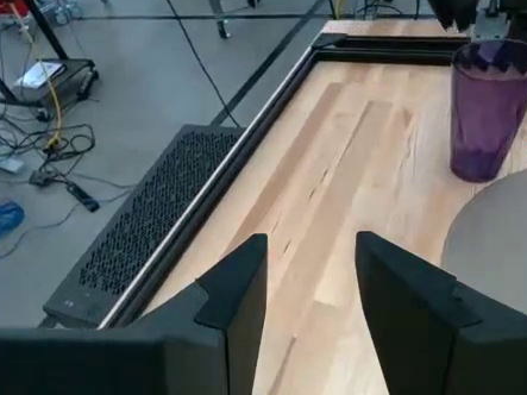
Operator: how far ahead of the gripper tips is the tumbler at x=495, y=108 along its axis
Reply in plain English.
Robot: I'd say 32.2 cm.
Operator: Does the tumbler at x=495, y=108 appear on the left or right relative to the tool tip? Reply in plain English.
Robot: Looks like right.
